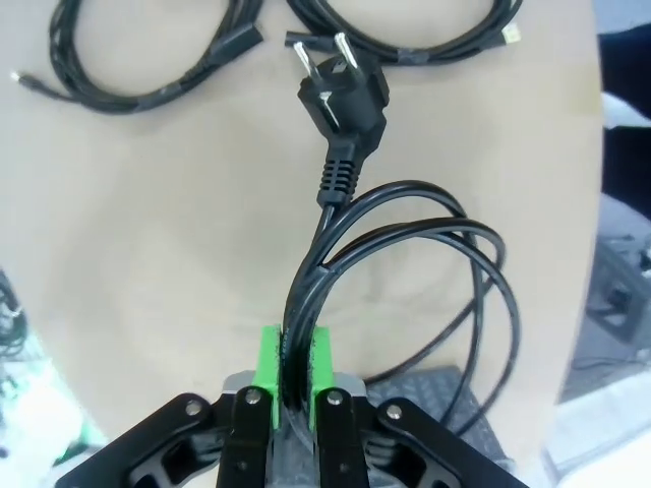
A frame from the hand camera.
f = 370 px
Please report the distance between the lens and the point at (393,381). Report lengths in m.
I'd say 0.340m.

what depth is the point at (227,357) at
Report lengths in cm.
Looks like 33.0cm.

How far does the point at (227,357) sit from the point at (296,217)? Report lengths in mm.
Around 155mm, point to point.

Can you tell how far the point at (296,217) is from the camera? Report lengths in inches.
I'd say 10.8in.

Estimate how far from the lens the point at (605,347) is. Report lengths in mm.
It's about 1449mm away.

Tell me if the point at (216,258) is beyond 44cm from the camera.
nope

